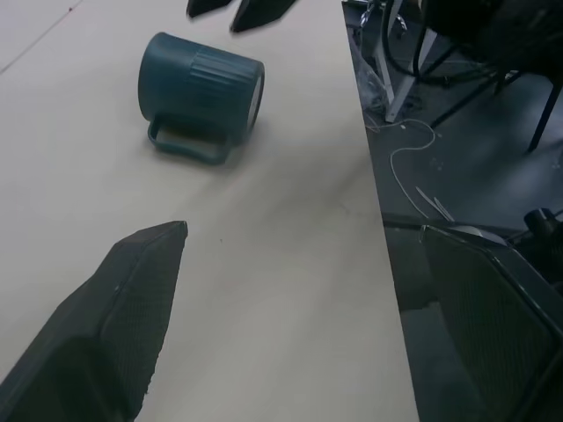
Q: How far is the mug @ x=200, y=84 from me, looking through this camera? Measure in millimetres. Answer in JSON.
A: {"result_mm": 251}
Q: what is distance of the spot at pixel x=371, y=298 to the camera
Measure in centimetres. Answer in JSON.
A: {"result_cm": 23.6}
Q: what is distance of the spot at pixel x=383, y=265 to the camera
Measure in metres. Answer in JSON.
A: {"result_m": 0.255}
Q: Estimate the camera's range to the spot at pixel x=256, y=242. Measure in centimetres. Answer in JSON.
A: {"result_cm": 25.3}
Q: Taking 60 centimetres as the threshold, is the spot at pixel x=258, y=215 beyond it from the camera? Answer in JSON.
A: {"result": false}
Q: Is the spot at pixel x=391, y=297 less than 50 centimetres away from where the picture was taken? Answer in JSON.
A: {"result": true}
